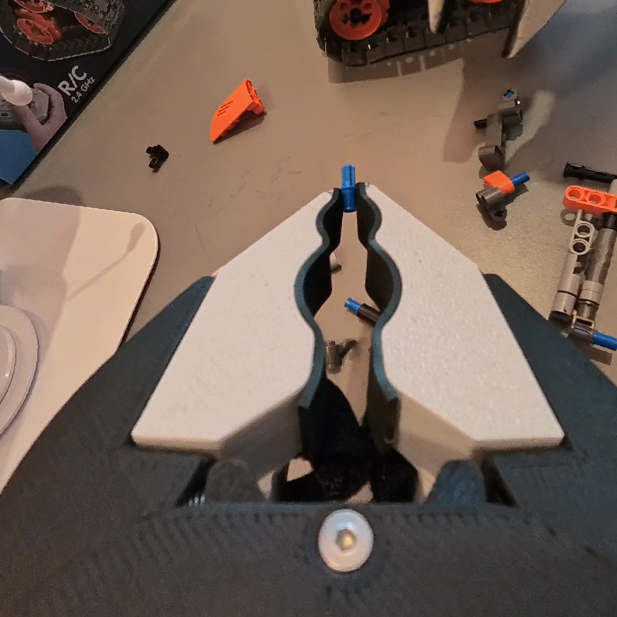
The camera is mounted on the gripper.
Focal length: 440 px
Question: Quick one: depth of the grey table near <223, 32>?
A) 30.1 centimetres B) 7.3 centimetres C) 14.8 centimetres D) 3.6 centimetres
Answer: A)

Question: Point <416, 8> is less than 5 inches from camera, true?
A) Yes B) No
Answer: B)

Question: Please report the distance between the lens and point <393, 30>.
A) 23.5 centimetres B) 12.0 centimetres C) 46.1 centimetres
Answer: A)

